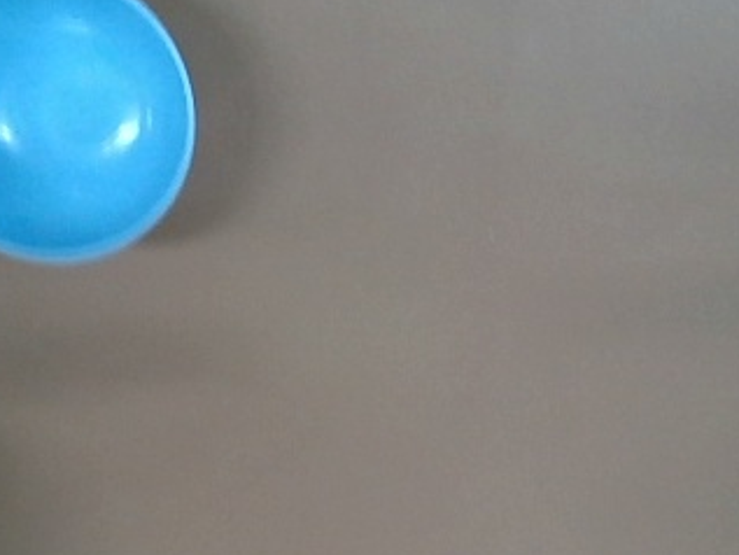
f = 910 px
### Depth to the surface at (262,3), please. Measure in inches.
Depth: 17.6 inches.

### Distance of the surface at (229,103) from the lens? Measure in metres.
I'd estimate 0.461 metres.

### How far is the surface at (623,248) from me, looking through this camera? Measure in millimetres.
Around 503 millimetres.

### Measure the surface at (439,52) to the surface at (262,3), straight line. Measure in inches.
That's roughly 3.6 inches.

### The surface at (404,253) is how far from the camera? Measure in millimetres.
It's roughly 491 millimetres from the lens.

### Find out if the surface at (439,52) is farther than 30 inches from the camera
No.

